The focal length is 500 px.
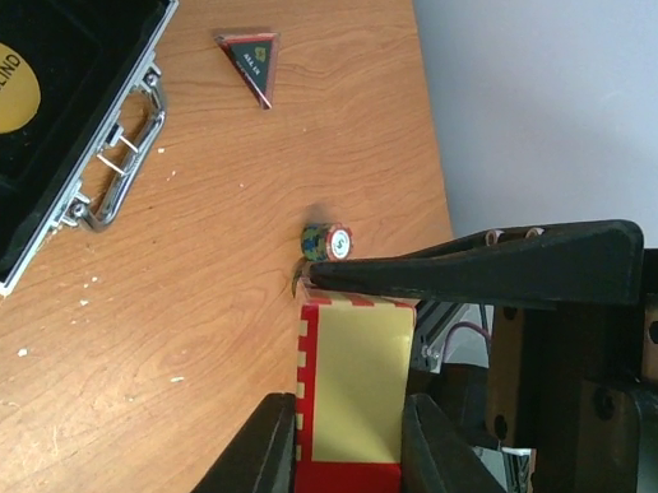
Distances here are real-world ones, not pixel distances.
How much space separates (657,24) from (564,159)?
7.10 inches

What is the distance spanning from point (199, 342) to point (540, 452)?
0.885 feet

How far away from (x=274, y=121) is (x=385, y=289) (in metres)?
0.344

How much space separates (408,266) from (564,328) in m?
0.064

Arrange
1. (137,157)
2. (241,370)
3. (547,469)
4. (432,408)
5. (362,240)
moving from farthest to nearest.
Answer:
(362,240), (241,370), (137,157), (547,469), (432,408)

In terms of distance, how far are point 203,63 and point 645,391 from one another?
0.353 meters

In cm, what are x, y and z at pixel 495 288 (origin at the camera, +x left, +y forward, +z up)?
(-3.9, 11.7, -1.0)

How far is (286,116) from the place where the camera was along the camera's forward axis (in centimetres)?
44.6

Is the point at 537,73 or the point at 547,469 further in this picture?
the point at 537,73

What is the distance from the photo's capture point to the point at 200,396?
0.372m

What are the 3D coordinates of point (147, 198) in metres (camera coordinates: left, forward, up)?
(0.122, 0.339, 0.033)

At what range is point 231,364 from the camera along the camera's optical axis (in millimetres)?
396

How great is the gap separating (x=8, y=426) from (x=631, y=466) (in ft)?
0.969

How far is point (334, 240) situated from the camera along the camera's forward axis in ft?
1.469

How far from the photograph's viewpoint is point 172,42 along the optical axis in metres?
0.354

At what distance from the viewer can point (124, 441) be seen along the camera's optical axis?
325mm

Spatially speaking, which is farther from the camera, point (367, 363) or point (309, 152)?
point (309, 152)

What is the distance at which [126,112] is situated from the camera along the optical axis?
327 mm

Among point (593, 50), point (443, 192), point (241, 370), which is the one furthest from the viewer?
point (443, 192)

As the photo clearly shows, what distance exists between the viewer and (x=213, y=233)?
382 mm

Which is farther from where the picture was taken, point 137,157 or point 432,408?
point 137,157

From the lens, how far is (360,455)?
0.083 metres

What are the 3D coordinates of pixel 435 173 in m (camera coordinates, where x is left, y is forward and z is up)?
(-0.145, 0.677, 0.099)
